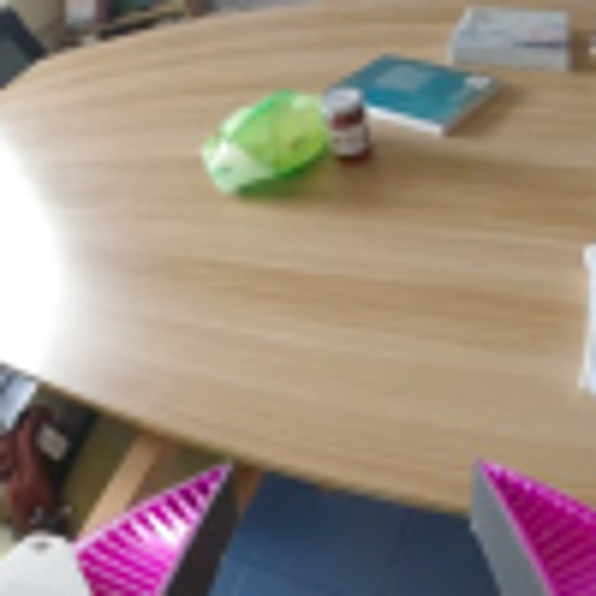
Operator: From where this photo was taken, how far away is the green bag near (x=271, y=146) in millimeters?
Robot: 664 mm
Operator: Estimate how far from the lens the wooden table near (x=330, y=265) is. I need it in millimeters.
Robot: 558 mm
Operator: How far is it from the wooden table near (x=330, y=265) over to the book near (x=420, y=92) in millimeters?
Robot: 361 mm
